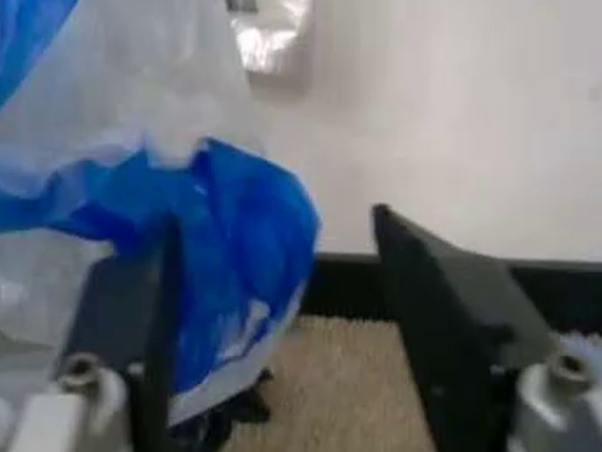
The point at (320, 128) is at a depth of 48.5 centimetres.
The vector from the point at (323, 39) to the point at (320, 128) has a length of 5.5 centimetres.
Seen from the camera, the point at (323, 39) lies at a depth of 46.6 centimetres.
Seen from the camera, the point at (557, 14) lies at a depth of 42.8 centimetres.
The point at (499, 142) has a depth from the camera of 45.8 centimetres.
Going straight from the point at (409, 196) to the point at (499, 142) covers 7.4 centimetres.
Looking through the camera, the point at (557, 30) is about 43.0 centimetres away.
